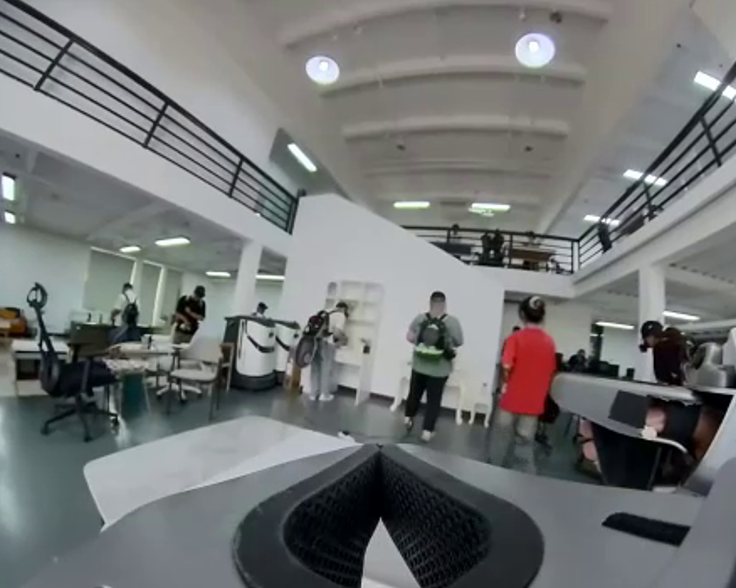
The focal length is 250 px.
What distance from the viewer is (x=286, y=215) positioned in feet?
16.38

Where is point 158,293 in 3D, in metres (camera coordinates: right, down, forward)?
(-6.080, -0.159, 6.259)

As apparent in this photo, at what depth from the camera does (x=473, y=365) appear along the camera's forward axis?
11.225 feet

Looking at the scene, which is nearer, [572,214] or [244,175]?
[244,175]

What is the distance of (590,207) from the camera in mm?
5577

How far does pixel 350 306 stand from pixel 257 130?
350.9 centimetres

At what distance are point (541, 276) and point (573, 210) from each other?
11.762 ft

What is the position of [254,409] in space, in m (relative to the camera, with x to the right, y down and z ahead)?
(-1.285, 1.271, 2.542)

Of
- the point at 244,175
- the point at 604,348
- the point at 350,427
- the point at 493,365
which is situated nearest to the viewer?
the point at 350,427

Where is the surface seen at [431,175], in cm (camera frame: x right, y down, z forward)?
(176.0, -339.0, 687.4)

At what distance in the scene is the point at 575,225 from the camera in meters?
6.37

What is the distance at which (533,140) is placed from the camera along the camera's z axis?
478.2 cm

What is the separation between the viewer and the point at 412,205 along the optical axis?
8.03 meters

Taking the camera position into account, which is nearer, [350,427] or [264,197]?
[350,427]

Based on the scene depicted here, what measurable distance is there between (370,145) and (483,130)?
273.4 cm

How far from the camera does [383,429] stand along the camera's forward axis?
263.6cm

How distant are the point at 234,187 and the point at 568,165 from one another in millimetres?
6640

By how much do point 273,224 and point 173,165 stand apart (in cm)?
193.9

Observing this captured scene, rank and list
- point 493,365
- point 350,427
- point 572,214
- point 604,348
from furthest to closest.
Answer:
1. point 572,214
2. point 604,348
3. point 493,365
4. point 350,427

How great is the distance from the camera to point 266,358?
333.8 centimetres

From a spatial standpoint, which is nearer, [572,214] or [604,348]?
[604,348]

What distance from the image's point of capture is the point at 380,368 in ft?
12.67

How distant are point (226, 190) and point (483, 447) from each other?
16.184 feet
